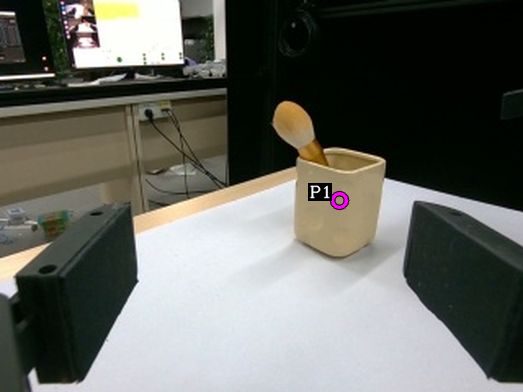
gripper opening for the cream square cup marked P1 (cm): 10
